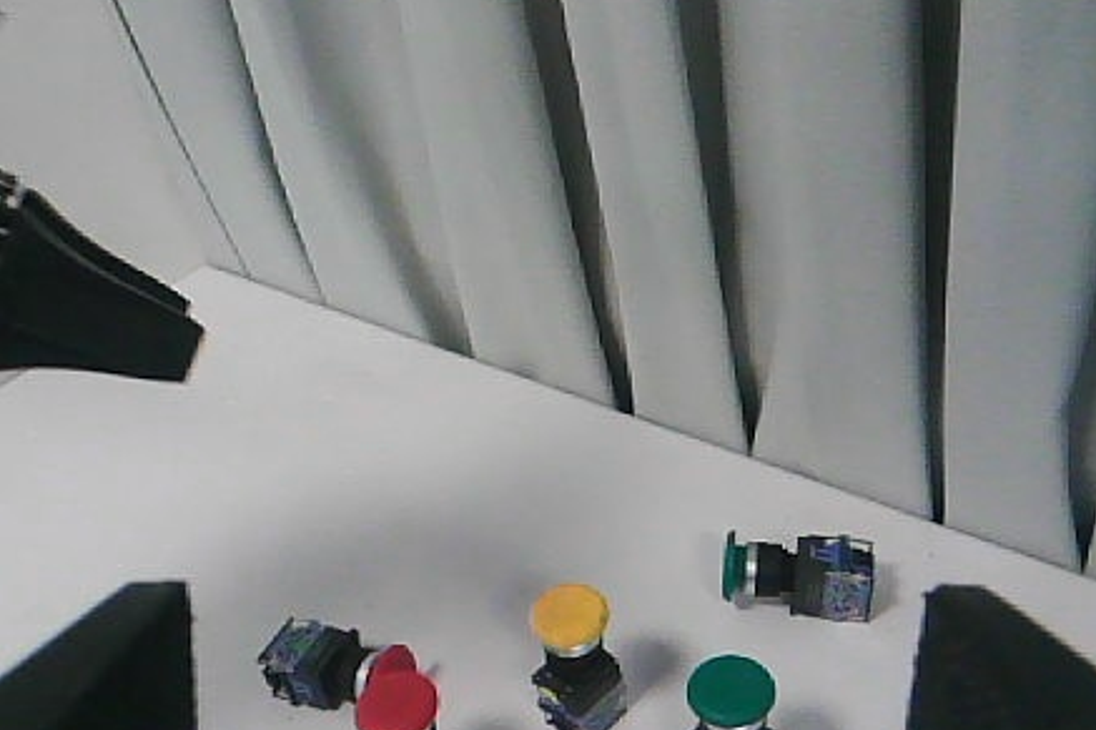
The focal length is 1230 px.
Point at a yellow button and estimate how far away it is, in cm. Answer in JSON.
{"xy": [573, 610], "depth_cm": 57.8}
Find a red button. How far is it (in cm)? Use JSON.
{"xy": [395, 711], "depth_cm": 55.2}
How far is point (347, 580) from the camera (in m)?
0.733
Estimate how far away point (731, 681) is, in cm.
53.9
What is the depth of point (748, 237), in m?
0.677
